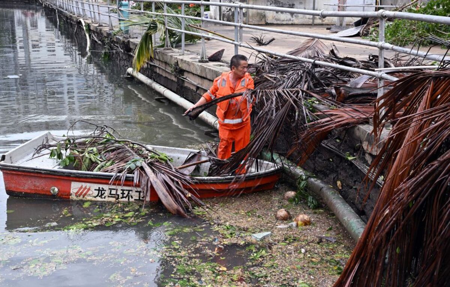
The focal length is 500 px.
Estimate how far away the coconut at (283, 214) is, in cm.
537.5
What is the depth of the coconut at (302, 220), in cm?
520.3
